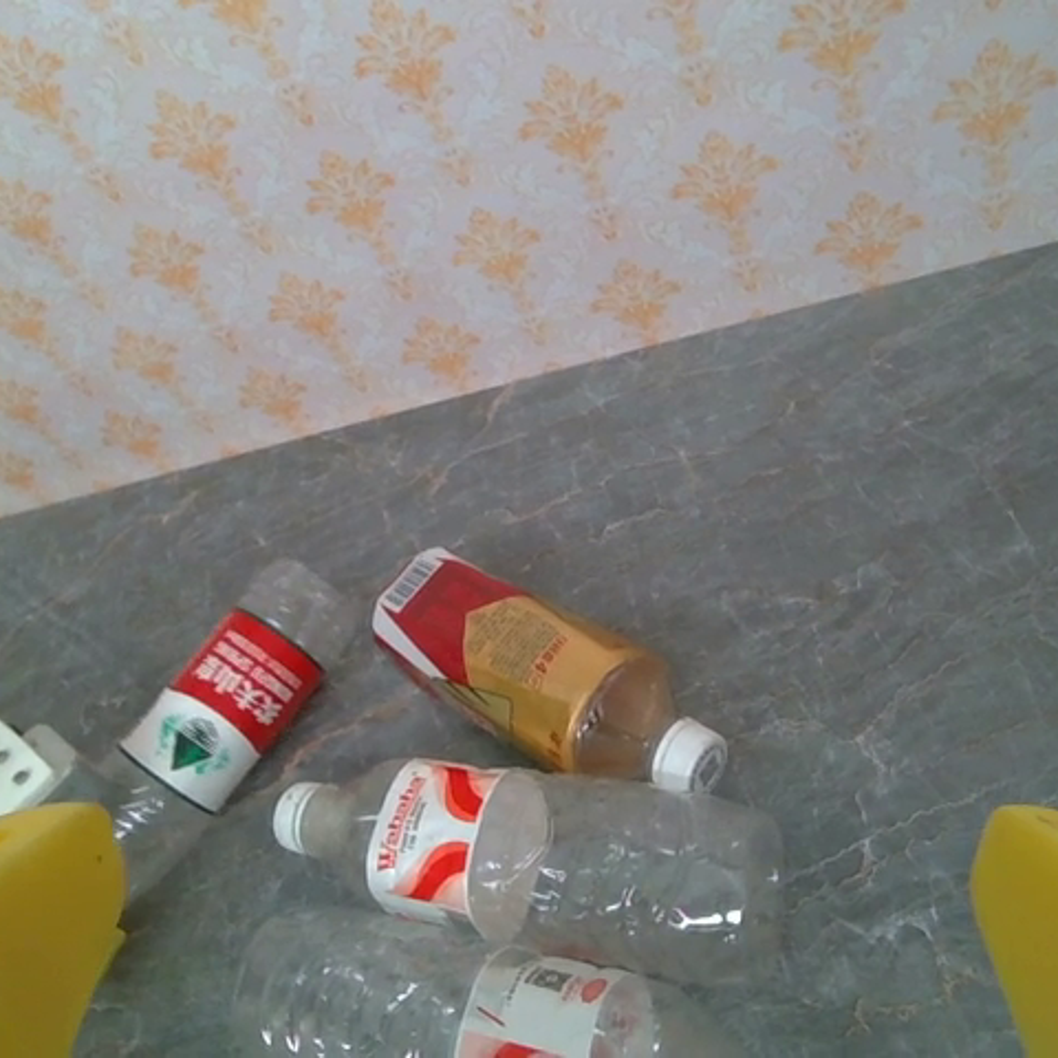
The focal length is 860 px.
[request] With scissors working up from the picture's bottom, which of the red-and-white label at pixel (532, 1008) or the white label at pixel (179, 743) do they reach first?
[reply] The red-and-white label.
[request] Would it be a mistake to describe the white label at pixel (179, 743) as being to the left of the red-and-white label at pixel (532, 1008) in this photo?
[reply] No.
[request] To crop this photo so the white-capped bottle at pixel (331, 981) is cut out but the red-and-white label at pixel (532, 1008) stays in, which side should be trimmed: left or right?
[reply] Left.
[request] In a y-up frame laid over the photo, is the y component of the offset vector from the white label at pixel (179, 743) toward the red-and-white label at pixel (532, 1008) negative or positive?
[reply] Negative.
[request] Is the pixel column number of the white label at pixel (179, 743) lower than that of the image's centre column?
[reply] Yes.
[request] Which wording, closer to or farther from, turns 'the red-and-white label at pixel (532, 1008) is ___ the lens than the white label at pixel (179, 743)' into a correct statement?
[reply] Closer to.
